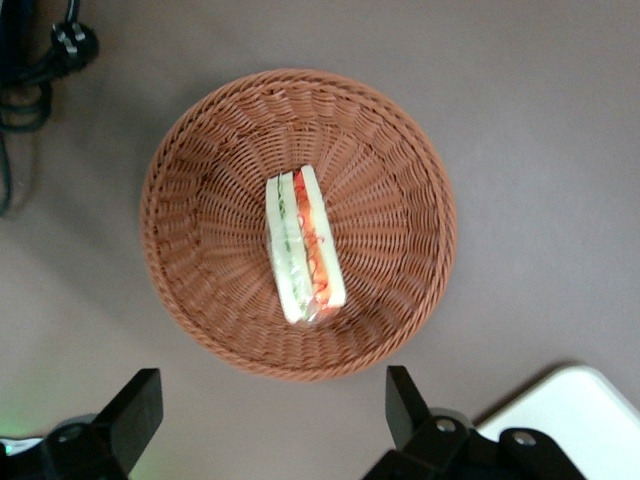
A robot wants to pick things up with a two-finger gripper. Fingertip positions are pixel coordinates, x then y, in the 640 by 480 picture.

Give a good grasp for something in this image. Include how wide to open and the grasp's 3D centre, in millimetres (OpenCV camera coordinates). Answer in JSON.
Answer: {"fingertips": [[258, 273], [358, 258]], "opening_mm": 83, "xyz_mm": [-12, 17, 316]}

